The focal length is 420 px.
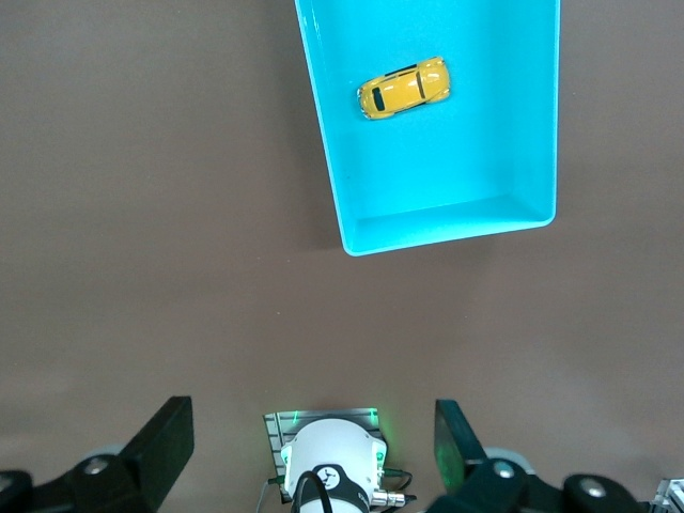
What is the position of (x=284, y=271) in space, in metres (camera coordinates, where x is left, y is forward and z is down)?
(0.087, 0.606, 0.020)

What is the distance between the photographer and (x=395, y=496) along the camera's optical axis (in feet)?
2.38

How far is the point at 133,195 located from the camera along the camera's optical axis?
562mm

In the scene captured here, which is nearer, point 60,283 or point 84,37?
point 84,37

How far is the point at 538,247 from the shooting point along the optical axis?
583mm

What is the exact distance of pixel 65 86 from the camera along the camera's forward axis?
1.666 ft

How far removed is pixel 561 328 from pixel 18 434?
956 mm

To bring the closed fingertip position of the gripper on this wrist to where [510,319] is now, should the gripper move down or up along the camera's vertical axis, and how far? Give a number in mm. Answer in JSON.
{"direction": "down", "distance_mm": 33}

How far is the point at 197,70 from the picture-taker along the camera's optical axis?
49.9 centimetres

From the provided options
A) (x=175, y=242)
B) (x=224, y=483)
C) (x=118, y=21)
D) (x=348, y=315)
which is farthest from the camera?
(x=224, y=483)

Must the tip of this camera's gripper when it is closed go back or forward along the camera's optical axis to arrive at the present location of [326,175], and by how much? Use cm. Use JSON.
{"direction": "forward", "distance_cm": 38.5}

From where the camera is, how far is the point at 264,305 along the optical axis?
0.63m

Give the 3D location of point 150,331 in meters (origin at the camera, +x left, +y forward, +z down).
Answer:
(0.307, 0.651, 0.117)

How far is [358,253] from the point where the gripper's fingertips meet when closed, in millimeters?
321

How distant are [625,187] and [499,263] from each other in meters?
0.19

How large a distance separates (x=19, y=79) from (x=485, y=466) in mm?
652

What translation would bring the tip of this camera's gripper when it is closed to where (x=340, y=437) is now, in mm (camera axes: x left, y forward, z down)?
(-4, 512, 234)

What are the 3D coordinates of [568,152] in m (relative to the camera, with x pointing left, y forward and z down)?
(-0.288, 0.529, -0.137)

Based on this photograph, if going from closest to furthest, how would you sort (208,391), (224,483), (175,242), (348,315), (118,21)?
(118,21) < (175,242) < (348,315) < (208,391) < (224,483)

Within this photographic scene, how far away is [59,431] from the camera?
739mm

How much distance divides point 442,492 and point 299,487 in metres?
0.33

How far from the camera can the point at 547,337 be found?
2.108 feet

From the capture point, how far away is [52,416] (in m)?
0.72

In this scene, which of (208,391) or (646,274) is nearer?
(646,274)

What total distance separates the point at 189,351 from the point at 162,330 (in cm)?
5.3

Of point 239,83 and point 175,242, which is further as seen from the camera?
point 175,242

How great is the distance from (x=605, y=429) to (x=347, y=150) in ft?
2.15
